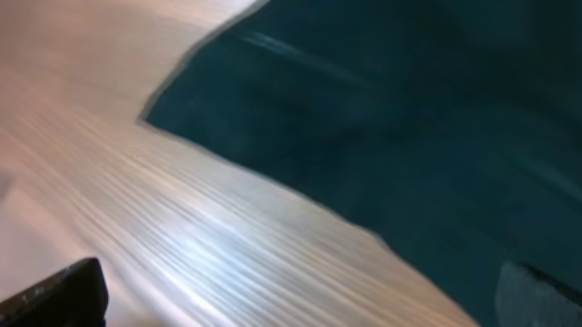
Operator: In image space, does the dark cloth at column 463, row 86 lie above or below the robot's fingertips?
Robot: In the shot, the dark cloth at column 463, row 86 is above the robot's fingertips.
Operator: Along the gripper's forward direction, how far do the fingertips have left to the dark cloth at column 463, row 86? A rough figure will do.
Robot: 18 cm or so.
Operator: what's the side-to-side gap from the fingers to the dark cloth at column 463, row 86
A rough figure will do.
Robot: Around 10 cm right.
